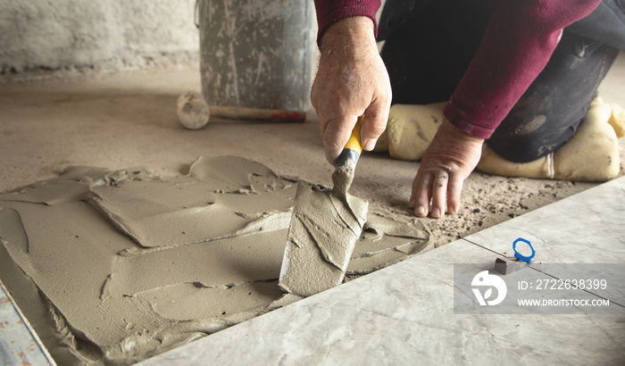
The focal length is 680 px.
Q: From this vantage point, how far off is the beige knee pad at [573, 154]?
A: It's roughly 1008 mm from the lens.
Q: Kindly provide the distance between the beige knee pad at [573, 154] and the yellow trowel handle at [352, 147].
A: Approximately 449 mm.
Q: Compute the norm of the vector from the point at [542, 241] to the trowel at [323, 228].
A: Around 259 mm, point to point.
